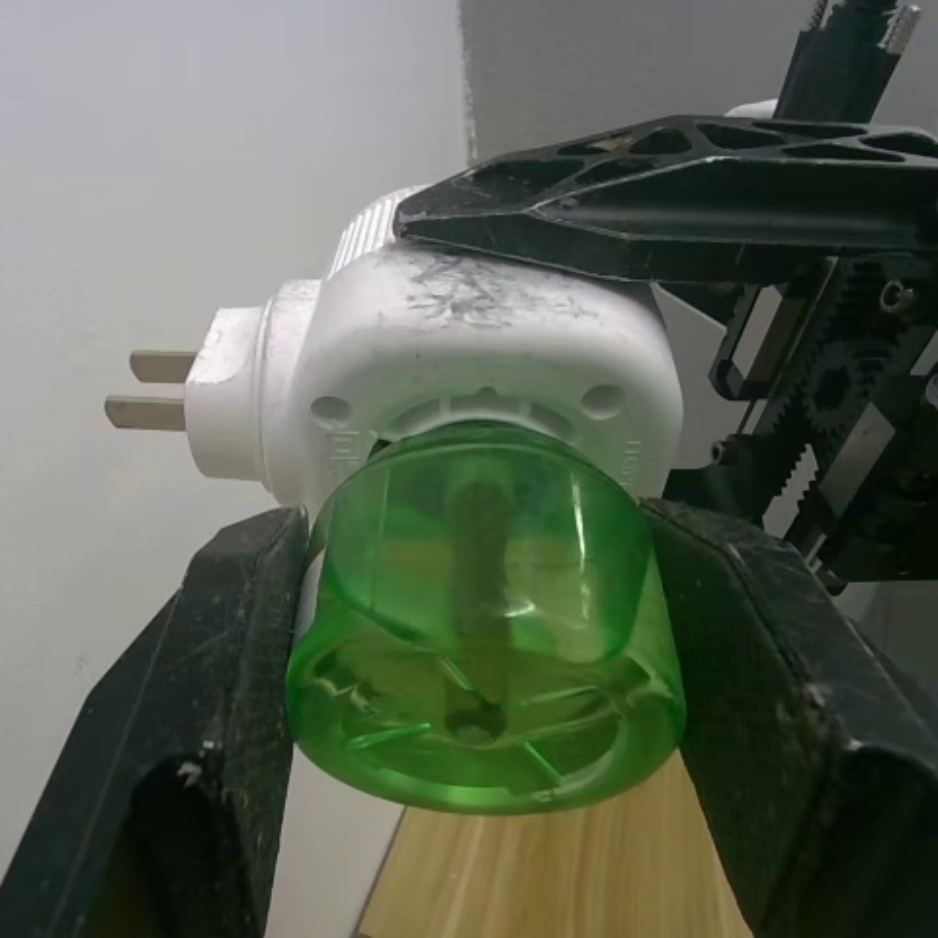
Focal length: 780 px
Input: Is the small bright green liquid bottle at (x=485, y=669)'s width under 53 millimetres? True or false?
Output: True.
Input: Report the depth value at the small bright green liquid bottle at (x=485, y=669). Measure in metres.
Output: Around 0.072 metres.
